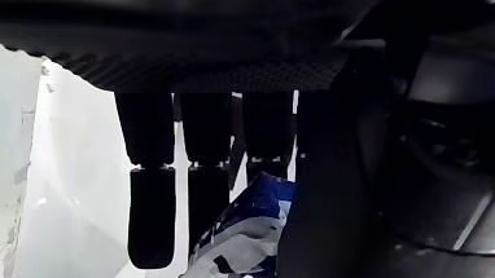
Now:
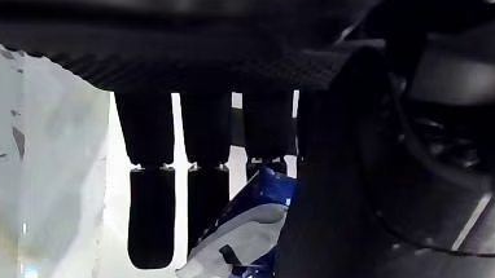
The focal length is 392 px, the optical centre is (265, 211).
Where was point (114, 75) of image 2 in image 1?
on the gripper
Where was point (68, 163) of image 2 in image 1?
out of view
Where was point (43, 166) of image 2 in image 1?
out of view
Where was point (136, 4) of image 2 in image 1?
on the gripper
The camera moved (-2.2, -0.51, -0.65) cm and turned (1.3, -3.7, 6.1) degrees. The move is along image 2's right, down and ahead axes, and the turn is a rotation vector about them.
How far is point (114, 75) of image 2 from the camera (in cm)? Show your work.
Match in image 1: it moves with the camera, so can't triangulate
Depth by eye ≈ 8.6 cm
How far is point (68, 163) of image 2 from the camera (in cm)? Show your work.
Match in image 1: out of view, so can't triangulate
Depth by eye ≈ 17.7 cm
